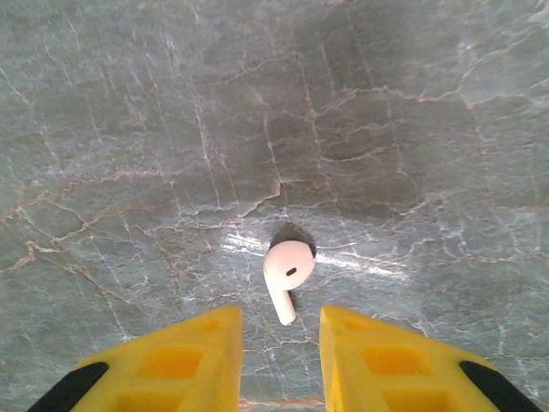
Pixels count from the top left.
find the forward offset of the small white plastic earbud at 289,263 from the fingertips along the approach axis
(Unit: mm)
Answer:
About 26 millimeters
